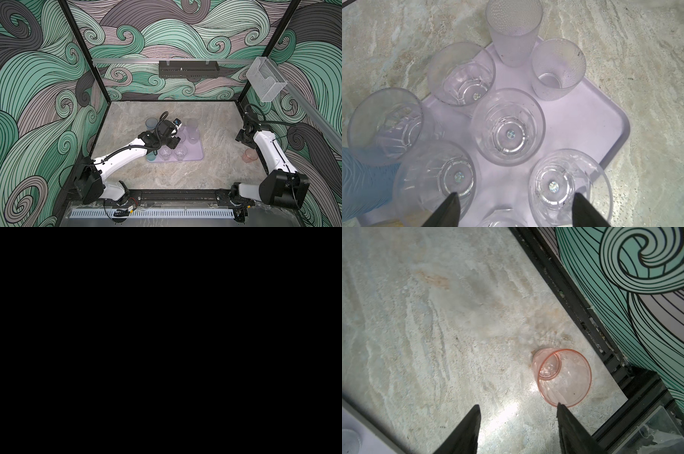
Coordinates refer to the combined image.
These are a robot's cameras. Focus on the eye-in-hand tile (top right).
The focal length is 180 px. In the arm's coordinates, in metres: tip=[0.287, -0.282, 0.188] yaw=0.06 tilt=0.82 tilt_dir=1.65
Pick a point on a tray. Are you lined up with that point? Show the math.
Tray: at (608, 124)
Where the gripper would land if lowered straight down: (516, 181)
Offset right in the image ≈ 0.150 m
Offset up in the image ≈ 0.080 m
Image right, in the arm's axes = (cos(yaw), sin(yaw)) = (cos(0.06), sin(0.06)) = (0.998, 0.060)
Image up, in the arm's axes = (-sin(yaw), cos(yaw)) = (-0.060, 0.998)
Move = offset right · image right + offset up · image up = 0.150 · (0.998, 0.060) + 0.080 · (-0.060, 0.998) = (0.145, 0.089) m
New position = tip + move = (0.287, -0.282) + (0.145, 0.089) = (0.432, -0.193) m
Distance to move = √(0.145² + 0.089²) = 0.170 m
Lined up (within 0.02 m)? 0.170 ≥ 0.02, so no
